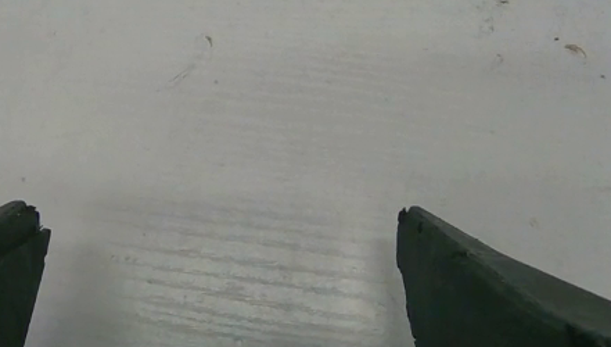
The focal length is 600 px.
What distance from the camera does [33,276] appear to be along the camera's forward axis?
5.35 inches

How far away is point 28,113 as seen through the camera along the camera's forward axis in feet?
0.616

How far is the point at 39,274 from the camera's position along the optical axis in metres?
0.141

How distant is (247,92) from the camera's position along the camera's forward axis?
7.54 inches

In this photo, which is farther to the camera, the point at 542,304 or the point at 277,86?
the point at 277,86

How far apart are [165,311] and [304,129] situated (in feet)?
0.225

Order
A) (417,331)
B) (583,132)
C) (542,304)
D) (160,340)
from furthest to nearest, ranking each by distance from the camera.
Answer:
(583,132) → (160,340) → (417,331) → (542,304)

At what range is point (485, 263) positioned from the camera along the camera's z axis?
10.7 cm

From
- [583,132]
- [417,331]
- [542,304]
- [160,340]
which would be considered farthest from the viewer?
[583,132]

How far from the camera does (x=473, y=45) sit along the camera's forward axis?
0.651 ft

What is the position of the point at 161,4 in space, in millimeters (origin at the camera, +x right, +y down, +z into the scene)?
(-50, -58, 201)

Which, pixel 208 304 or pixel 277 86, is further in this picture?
pixel 277 86

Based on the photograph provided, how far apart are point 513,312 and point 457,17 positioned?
0.134 metres

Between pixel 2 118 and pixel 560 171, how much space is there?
6.91 inches

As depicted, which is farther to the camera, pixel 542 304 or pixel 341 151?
pixel 341 151

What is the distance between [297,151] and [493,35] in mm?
75

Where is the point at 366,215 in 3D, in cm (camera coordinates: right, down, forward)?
(1.7, 1.2, 18.1)

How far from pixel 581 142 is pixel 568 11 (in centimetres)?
4.5

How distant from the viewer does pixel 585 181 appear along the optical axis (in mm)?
186

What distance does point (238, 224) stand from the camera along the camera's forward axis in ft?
0.587

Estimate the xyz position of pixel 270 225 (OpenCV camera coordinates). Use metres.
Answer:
(-0.011, 0.015, 0.179)

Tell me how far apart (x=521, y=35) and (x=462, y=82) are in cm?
2.6

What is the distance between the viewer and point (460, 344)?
11.0 centimetres
